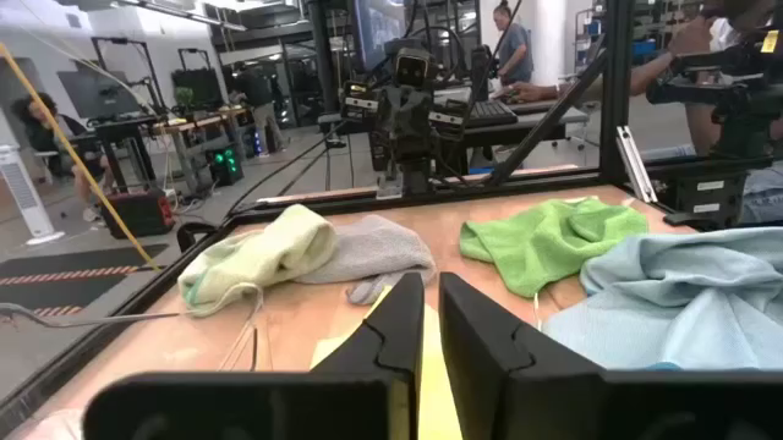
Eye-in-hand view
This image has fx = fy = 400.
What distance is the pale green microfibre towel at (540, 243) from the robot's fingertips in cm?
38.4 centimetres

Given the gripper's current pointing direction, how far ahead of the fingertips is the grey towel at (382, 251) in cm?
36.6 centimetres

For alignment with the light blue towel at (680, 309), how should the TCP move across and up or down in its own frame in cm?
24.3 centimetres right, 13.5 centimetres down

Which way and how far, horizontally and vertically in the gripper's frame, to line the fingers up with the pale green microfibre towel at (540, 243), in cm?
15.7 centimetres right, 12.3 centimetres down

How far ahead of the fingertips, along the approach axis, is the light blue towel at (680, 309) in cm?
20.6 centimetres

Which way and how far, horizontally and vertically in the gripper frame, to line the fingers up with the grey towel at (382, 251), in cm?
2.7 centimetres left, 14.9 centimetres down

